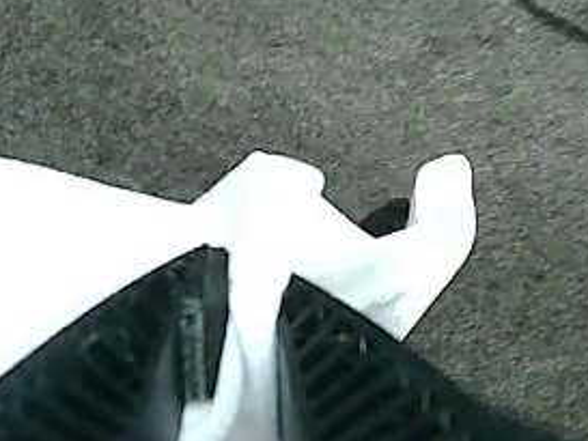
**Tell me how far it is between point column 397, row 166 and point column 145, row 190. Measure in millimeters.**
Approximately 63mm.

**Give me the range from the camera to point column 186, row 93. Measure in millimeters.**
It's roughly 240mm from the lens.

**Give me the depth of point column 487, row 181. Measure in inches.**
Depth: 9.7in.

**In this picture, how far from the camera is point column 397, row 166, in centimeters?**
I'd say 24.5cm.

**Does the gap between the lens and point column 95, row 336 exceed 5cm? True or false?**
true

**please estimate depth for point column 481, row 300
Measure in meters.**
I'd estimate 0.250m.

